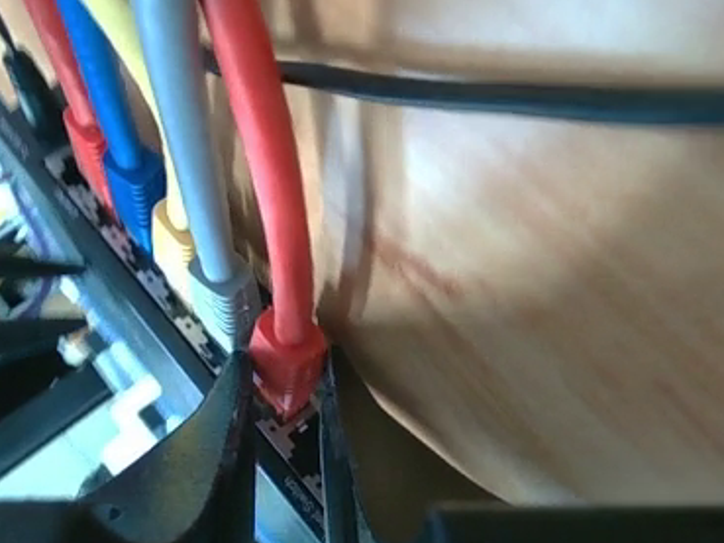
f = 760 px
Taking the point at <428, 349> as the closer one, how much farther is the point at <138, 97>?
(a) 5 cm (b) 3 cm
(b)
Does the point at <383, 175> fall at a range of less than 20 cm from the camera?
(a) Yes (b) No
(a)
Depth to the point at <314, 114>, please.
(a) 10 cm (b) 6 cm (c) 3 cm (d) 16 cm
(a)
Find out if the point at <254, 304> is farther than 23 cm from the camera
(a) Yes (b) No
(b)
Tell me the distance between the camera and the point at <140, 463>.
(a) 18 cm (b) 4 cm (c) 9 cm
(c)
